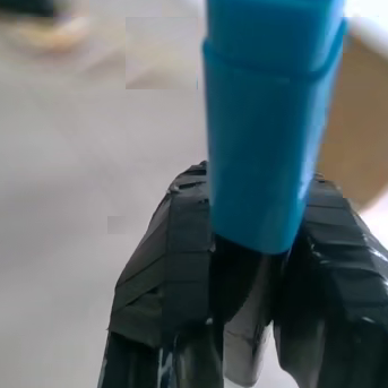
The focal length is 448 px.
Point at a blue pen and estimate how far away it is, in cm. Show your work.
Position in the image: (272, 88)
Edges: (205, 82), (329, 97)
Apparent size = √((329 − 205)² + (97 − 82)²) = 125 px
Physical size ≈ 1.5 cm
Depth = focal length × physical size / apparent size = 448 × 1.5 / 125 = 5.4 cm
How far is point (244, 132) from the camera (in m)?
0.055
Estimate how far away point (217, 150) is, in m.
0.057
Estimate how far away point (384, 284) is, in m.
0.060
